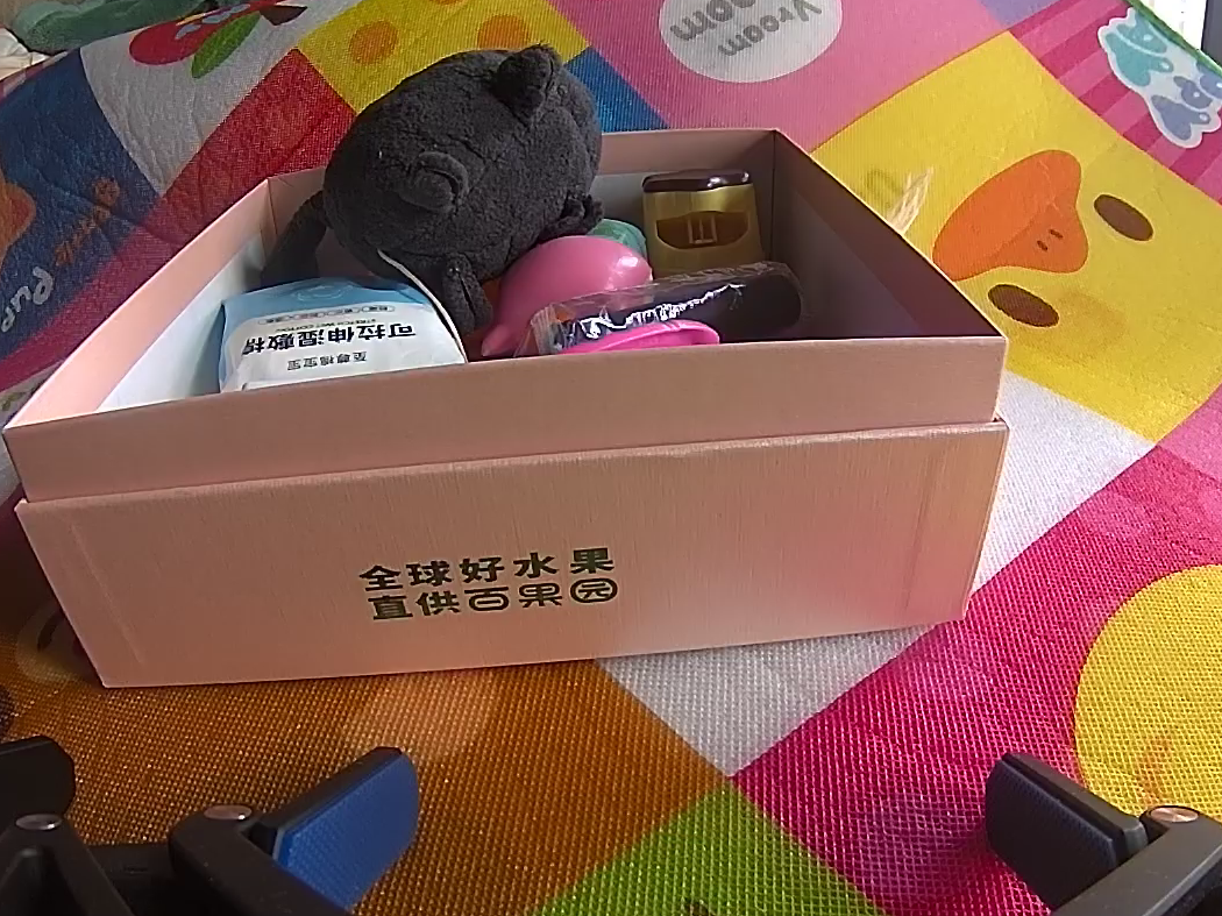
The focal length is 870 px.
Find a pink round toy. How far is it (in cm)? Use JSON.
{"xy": [584, 276], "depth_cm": 24.2}
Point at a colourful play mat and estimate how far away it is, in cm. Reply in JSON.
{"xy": [1212, 468], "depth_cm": 24.8}
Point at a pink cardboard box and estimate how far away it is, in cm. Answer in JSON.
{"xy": [501, 561], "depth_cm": 16.1}
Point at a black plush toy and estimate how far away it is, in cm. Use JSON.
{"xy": [467, 177], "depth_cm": 21.6}
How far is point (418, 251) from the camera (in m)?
0.23
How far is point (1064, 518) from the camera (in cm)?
22.5
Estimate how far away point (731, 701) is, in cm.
17.3
